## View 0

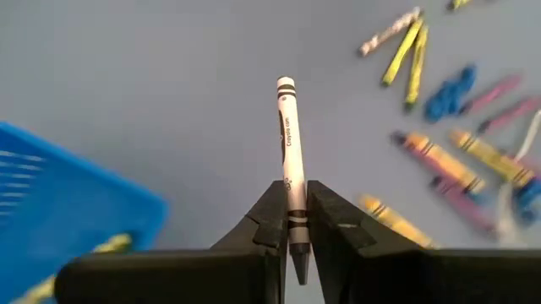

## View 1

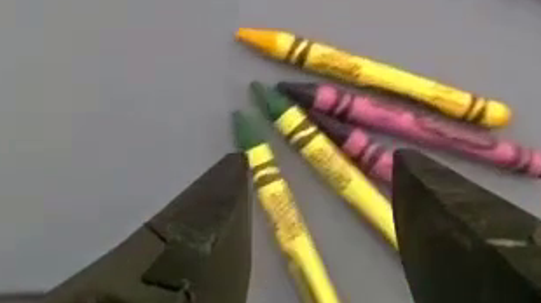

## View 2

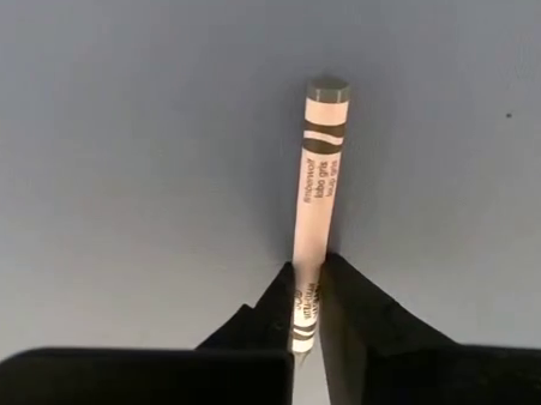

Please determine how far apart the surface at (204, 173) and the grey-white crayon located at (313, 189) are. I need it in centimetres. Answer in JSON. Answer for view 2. {"value_cm": 2.5}
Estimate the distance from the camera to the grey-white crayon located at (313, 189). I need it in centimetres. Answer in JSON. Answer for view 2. {"value_cm": 8.9}
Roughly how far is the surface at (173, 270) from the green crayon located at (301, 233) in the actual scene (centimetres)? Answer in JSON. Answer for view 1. {"value_cm": 10.7}
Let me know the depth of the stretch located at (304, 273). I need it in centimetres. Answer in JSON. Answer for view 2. {"value_cm": 9.0}
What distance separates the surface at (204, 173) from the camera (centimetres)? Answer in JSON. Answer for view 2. {"value_cm": 8.9}
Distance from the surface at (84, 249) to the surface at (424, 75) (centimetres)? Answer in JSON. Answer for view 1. {"value_cm": 12.0}
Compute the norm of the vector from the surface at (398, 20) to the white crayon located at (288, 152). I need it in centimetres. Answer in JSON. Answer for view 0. {"value_cm": 24.7}
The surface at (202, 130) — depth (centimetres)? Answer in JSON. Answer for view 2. {"value_cm": 8.3}
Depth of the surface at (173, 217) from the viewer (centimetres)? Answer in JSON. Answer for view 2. {"value_cm": 9.6}
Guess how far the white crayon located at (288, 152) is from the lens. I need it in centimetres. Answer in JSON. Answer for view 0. {"value_cm": 11.5}
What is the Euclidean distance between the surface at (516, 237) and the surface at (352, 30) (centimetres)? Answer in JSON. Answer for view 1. {"value_cm": 12.6}
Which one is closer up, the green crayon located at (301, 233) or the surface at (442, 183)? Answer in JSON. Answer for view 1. {"value": "surface at (442, 183)"}
